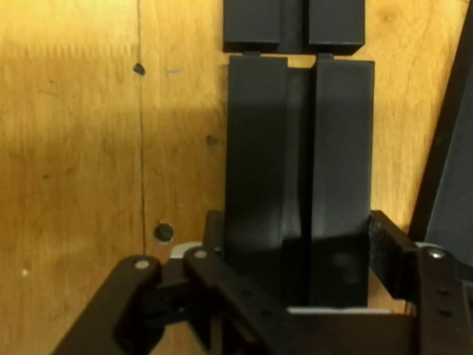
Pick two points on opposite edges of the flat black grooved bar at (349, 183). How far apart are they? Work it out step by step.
Physical size ≈ 2.5 cm
Endpoints: (312, 183), (370, 184)
Size in the image = √((370 − 312)² + (184 − 183)²) = 58 px
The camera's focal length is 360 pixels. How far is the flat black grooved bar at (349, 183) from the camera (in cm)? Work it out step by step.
Distance from the camera = focal length × physical size ÷ size in the image = 360 × 2.5 ÷ 58 = 15.5 cm
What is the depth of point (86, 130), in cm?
16.8
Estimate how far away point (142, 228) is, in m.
0.17
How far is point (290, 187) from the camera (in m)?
0.16
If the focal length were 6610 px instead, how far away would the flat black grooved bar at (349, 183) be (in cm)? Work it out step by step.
Distance from the camera = focal length × physical size ÷ size in the image = 6610 × 2.5 ÷ 58 = 284.9 cm
